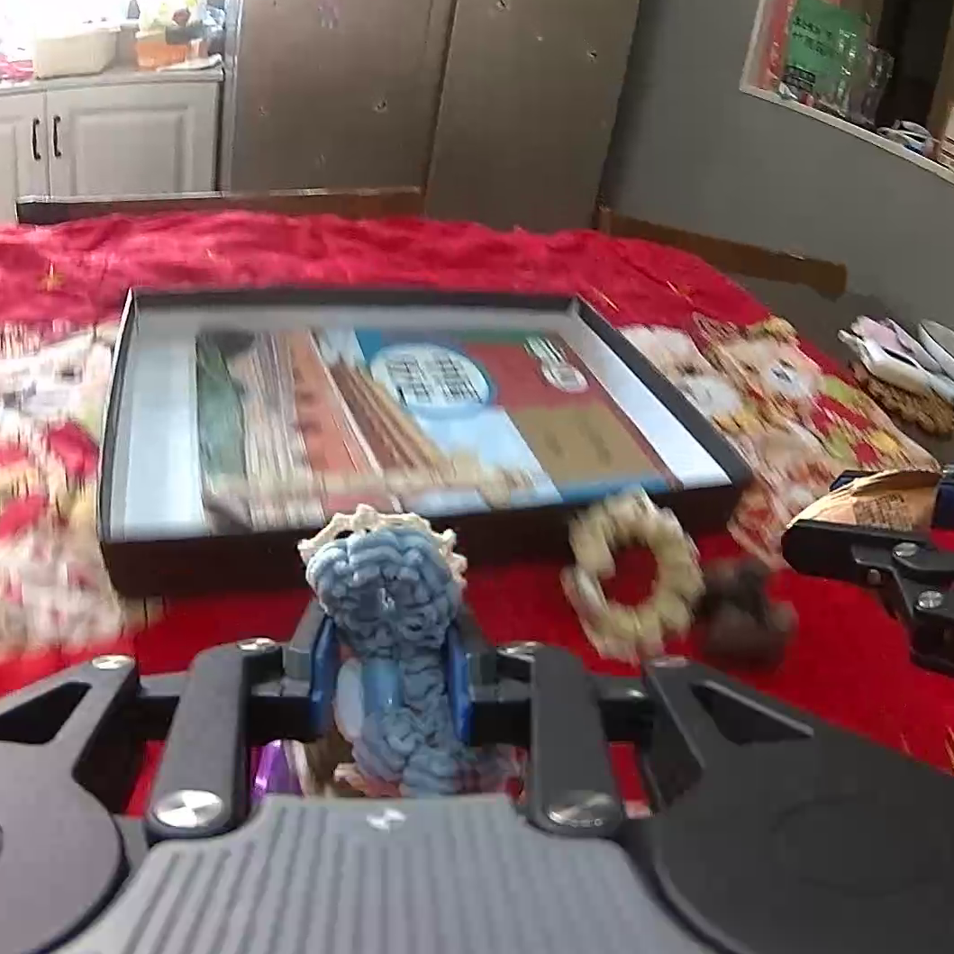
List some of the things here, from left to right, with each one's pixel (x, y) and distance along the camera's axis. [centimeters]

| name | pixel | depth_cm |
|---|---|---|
| white kitchen cabinet | [133, 139] | 152.6 |
| black framed tray | [238, 422] | 35.8 |
| wooden chair | [363, 203] | 71.6 |
| cream ring toy | [617, 631] | 27.4 |
| dark brown plush toy | [736, 622] | 26.2 |
| wooden chair | [828, 278] | 88.7 |

